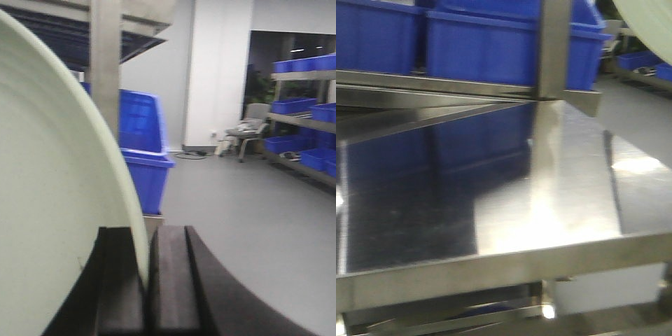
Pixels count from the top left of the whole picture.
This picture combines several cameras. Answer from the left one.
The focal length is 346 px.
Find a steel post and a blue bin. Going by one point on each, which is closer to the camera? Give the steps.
Steel post: at (105, 70), depth: about 74.2 cm
Blue bin: at (143, 164), depth: about 86.9 cm
Comparison: 74.2 < 86.9
Closer to the camera: steel post
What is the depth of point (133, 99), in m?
1.09
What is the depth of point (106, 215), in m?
0.12
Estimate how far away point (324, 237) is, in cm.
233.3
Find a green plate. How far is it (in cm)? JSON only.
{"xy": [6, 196], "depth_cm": 14.7}
